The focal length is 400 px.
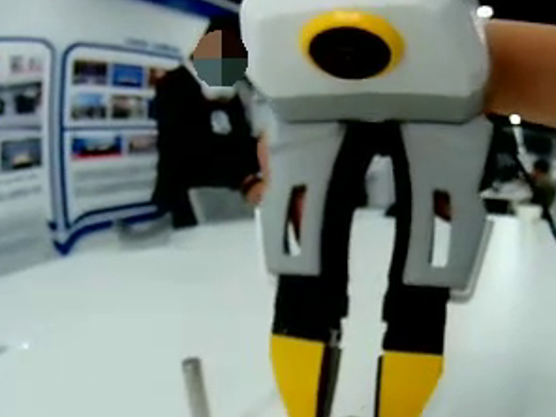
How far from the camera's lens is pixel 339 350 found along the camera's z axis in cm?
13.8

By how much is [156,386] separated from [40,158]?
2099 mm

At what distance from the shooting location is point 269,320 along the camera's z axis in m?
0.420

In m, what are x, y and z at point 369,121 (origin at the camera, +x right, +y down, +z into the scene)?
(0.032, -0.033, 0.143)

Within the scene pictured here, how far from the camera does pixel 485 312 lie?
0.392 meters

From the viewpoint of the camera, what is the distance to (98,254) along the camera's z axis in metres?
0.993

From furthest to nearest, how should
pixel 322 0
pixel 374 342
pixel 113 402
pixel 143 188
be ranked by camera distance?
pixel 143 188
pixel 374 342
pixel 113 402
pixel 322 0

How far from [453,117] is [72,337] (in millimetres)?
441

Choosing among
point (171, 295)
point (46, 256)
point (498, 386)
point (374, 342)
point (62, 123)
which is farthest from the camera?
point (62, 123)

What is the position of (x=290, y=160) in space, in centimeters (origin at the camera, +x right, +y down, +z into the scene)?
(0.4, -1.8, 15.0)

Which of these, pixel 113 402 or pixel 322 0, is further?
pixel 113 402

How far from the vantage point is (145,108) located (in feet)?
8.274

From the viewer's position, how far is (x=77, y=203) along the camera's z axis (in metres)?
2.129

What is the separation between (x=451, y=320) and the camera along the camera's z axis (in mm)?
381

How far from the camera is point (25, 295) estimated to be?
61.4 cm

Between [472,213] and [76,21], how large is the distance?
260.1 cm

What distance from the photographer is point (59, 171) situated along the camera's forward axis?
2.030 metres

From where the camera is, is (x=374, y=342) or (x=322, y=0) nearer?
(x=322, y=0)

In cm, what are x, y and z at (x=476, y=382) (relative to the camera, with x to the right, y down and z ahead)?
(14.7, 12.6, 25.0)

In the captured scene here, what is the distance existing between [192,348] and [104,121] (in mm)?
2263

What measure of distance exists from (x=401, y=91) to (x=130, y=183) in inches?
99.45

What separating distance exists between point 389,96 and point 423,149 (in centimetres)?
2.4

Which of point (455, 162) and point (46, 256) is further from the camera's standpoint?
point (46, 256)
